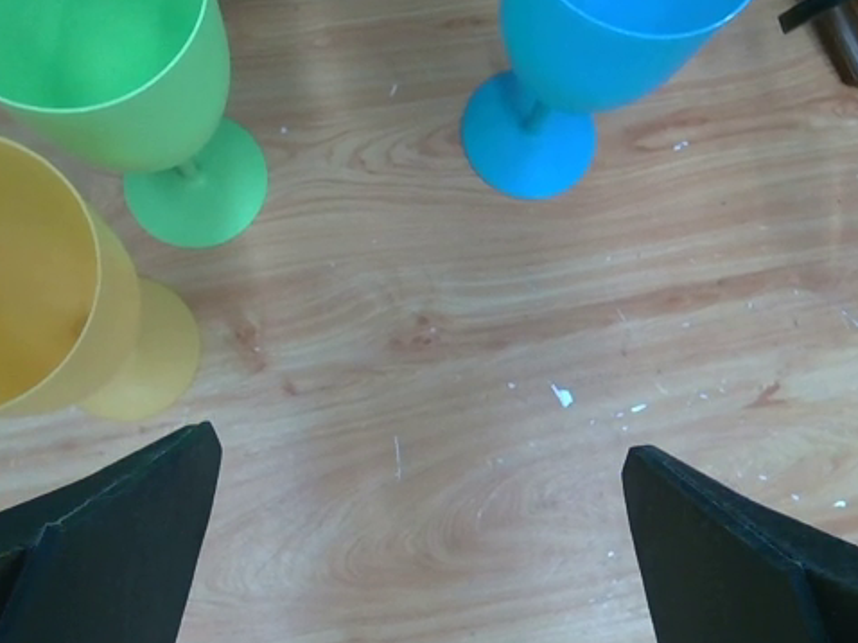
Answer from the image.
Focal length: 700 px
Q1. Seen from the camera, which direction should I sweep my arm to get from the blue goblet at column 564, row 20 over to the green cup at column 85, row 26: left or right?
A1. left

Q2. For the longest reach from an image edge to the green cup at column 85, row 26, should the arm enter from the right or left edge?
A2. right

